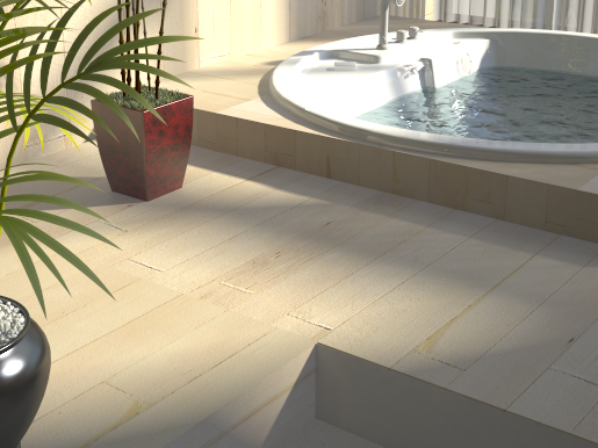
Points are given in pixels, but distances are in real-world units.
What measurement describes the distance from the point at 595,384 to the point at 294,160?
1.30m

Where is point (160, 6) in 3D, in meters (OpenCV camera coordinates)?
(-0.47, -0.74, 3.44)

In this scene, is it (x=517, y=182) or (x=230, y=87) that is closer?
(x=517, y=182)

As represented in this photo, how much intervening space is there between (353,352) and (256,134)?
1179 millimetres

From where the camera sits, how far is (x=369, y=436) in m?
2.06

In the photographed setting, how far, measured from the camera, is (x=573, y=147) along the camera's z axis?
107 inches

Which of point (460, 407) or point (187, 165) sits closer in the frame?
point (460, 407)

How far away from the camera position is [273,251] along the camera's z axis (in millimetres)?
2478

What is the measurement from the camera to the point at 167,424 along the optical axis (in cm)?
180

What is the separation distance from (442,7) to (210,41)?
1615mm

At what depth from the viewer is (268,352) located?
203cm

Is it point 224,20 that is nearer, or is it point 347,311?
point 347,311

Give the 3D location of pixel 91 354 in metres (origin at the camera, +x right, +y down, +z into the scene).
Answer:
(-0.41, 0.26, 2.01)

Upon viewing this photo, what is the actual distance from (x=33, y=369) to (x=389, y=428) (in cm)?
74

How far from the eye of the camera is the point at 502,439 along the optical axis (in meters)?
1.87

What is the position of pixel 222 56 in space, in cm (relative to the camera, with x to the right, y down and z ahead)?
(-28, -62, 377)

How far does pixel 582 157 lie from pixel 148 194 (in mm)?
1143

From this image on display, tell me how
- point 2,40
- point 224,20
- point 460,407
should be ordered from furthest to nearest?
point 224,20 → point 460,407 → point 2,40

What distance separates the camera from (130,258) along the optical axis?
244cm

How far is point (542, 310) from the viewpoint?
220 centimetres

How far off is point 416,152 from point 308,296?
694mm

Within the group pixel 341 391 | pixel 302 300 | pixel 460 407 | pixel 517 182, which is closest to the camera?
pixel 460 407

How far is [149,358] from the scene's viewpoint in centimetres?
201
